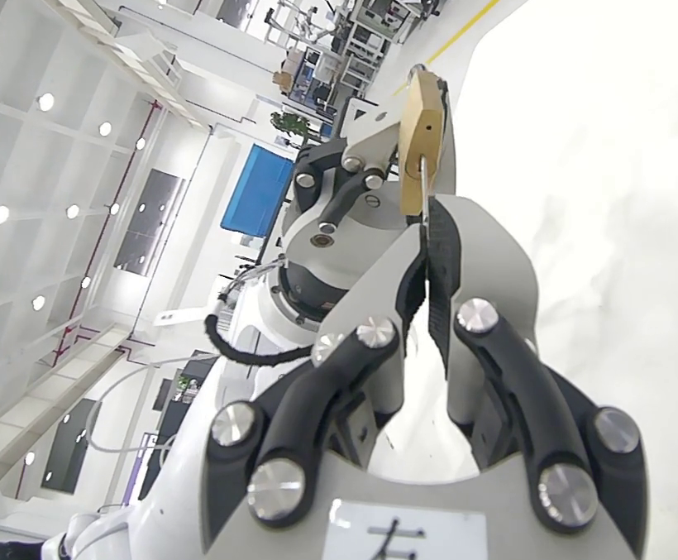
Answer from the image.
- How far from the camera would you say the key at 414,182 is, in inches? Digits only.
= 5.6
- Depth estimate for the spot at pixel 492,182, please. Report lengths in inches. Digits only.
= 16.2
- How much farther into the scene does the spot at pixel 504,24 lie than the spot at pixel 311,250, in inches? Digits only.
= 9.8
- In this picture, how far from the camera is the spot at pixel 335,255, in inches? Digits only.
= 8.6
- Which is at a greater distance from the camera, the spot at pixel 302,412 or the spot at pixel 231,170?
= spot at pixel 231,170
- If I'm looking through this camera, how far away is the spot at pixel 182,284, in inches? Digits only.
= 236.3
